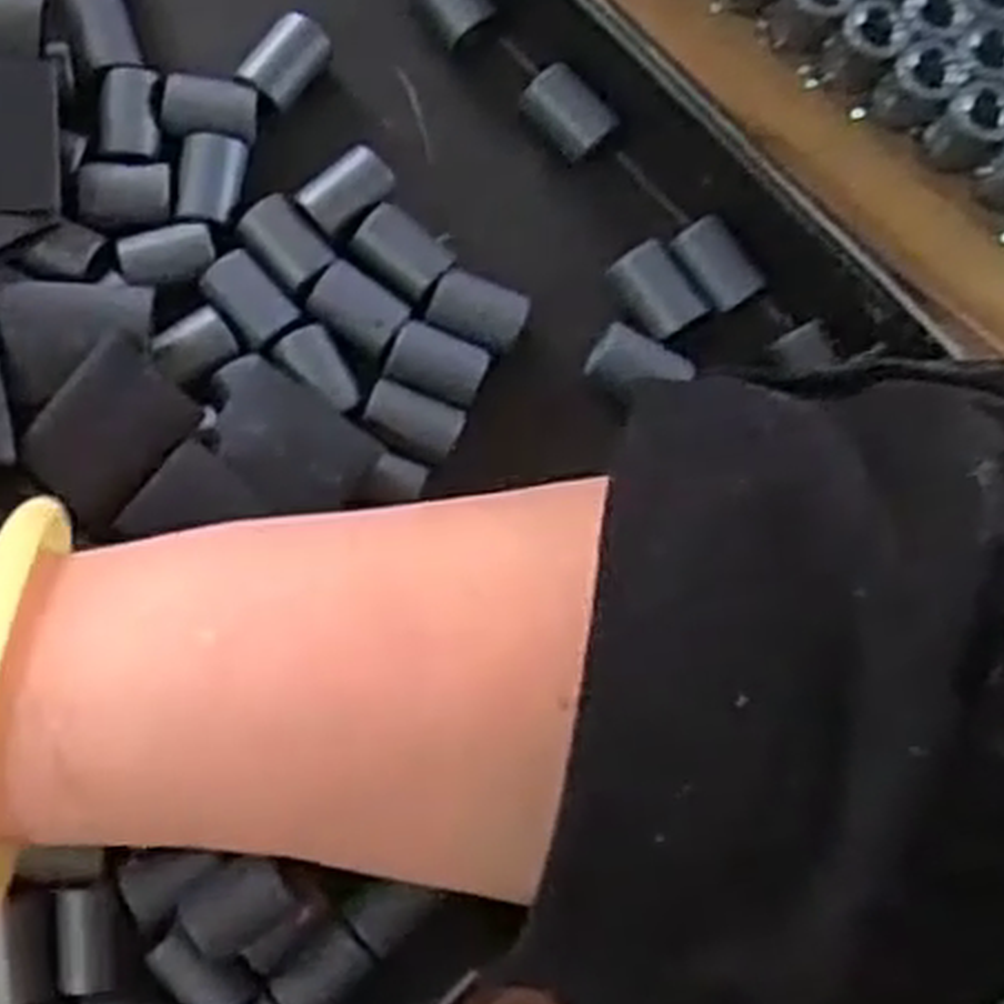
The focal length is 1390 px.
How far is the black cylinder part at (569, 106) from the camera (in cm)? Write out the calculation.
Opposite edges: (533, 78), (600, 146)
Physical size ≈ 2.1 cm
Apparent size = √((600 - 533)² + (146 - 78)²) = 95 px
Depth = focal length · physical size / apparent size = 1390 · 2.1 / 95 = 30.7 cm
